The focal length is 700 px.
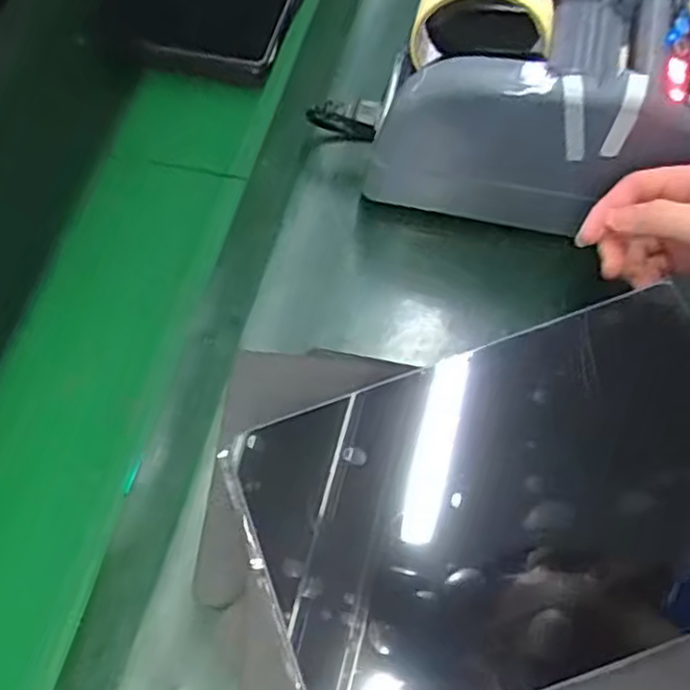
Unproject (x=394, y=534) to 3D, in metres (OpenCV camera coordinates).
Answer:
(0.025, 0.094, 0.343)

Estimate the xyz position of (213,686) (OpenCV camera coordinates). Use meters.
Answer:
(-0.079, 0.205, 0.402)

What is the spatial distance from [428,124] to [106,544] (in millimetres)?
350

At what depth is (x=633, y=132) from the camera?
0.44 meters

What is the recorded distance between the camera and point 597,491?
1.153 ft

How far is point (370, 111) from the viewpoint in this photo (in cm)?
54.7

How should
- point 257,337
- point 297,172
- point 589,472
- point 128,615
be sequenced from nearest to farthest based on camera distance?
point 589,472, point 128,615, point 257,337, point 297,172

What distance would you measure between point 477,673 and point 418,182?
1.117 feet

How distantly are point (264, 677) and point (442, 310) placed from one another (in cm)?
29.2

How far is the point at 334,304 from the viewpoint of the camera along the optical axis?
525 mm

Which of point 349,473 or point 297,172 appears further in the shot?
point 297,172

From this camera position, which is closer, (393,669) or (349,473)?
(393,669)

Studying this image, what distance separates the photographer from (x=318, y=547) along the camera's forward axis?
341 mm

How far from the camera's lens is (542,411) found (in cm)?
36.8

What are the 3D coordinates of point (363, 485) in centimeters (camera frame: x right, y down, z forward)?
(0.9, 7.2, 35.3)

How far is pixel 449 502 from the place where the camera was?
0.35 metres

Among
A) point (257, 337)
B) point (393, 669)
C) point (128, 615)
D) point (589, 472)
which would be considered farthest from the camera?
point (257, 337)

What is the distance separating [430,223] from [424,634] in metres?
0.32

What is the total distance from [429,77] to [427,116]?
26mm

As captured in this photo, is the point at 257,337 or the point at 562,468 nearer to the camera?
the point at 562,468

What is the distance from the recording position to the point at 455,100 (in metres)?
0.46

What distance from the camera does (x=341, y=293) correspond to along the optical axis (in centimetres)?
53.2

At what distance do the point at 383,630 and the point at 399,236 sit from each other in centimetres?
31.4
